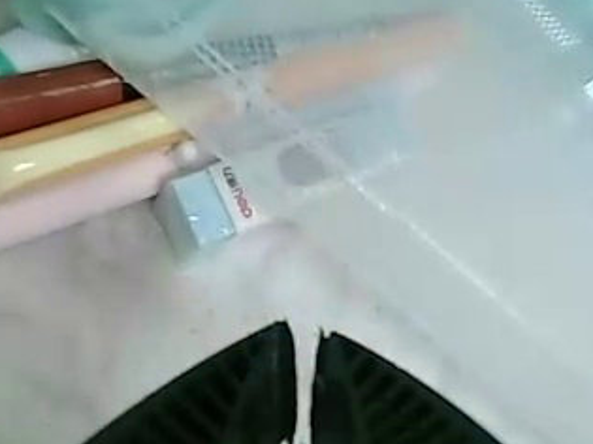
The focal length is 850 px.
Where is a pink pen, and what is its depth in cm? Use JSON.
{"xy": [4, 228], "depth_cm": 15.6}
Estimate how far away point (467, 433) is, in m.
0.108
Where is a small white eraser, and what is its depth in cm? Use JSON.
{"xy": [213, 209], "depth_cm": 17.5}
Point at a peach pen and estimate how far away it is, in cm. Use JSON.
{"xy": [322, 70], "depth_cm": 21.3}
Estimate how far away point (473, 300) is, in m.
0.204
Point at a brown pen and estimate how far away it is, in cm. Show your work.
Position in the image: (4, 106)
Edge pixels: (5, 78), (21, 132)
Size in the image = sqrt((21 - 5)^2 + (132 - 78)^2) = 56 px
Actual size: about 1.1 cm
Distance from the camera = focal length * actual size / size in the image = 850 * 1.1 / 56 = 16.7 cm
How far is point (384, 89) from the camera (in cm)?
21.9
